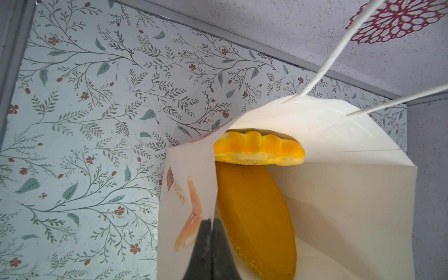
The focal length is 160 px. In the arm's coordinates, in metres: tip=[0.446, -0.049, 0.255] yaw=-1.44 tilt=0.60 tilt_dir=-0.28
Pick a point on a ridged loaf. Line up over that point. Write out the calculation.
Ridged loaf: at (257, 147)
Going straight down, the gripper lands at: (178, 174)
Error right in the picture ≈ 0.067 m
Error up in the picture ≈ 0.047 m
Picture right, in the arm's axes = (cos(yaw), sin(yaw)) = (cos(-1.44), sin(-1.44)) = (0.130, -0.991)
Picture up, in the arm's axes = (-sin(yaw), cos(yaw)) = (0.991, 0.130)
Move = error right × picture right + error up × picture up = 0.067 × (0.130, -0.991) + 0.047 × (0.991, 0.130) = (0.055, -0.060) m
New position = tip + move = (0.446, -0.049) + (0.055, -0.060) = (0.501, -0.109) m
Length of the move = √(0.055² + (-0.060)²) = 0.081 m
Lined up before moving (within 0.02 m)? 0.081 ≥ 0.02, so no
